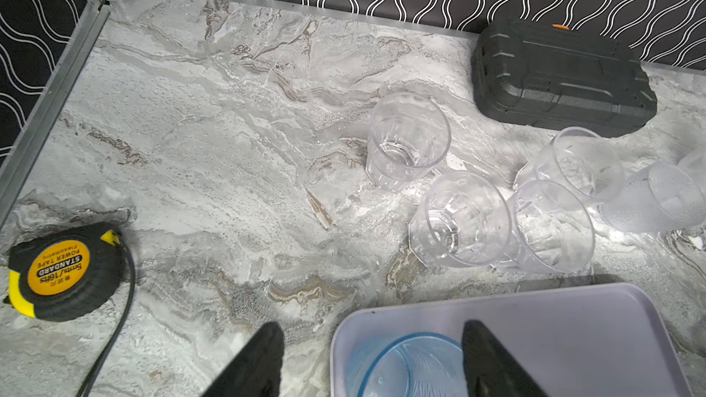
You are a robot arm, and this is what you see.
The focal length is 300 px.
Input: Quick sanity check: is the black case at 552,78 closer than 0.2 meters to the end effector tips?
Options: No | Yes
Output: No
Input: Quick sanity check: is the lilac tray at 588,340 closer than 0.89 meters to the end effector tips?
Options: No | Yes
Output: Yes
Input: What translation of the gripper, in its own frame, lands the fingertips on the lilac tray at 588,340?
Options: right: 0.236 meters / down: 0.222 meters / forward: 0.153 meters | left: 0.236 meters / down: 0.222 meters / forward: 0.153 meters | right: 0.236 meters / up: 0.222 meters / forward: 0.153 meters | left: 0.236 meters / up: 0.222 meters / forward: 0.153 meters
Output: right: 0.236 meters / down: 0.222 meters / forward: 0.153 meters
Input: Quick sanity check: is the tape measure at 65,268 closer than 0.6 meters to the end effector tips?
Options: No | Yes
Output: Yes
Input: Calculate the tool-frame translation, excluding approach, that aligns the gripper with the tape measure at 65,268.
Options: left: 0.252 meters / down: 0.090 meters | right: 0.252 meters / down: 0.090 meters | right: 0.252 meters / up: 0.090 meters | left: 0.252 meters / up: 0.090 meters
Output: left: 0.252 meters / down: 0.090 meters
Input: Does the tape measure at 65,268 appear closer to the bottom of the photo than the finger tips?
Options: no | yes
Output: no
